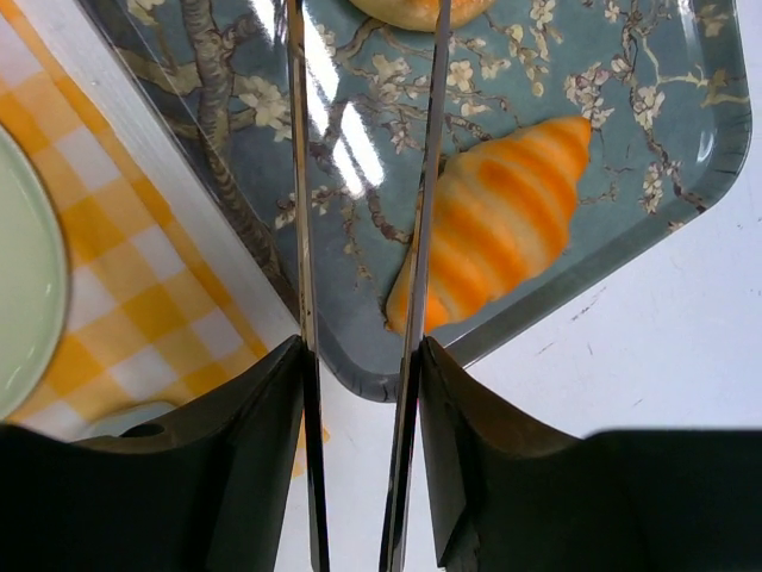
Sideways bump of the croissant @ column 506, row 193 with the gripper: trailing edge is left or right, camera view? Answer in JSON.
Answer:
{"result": "left"}
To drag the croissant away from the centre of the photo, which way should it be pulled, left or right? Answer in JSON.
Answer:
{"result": "right"}
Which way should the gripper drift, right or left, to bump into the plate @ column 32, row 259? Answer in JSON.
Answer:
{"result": "left"}
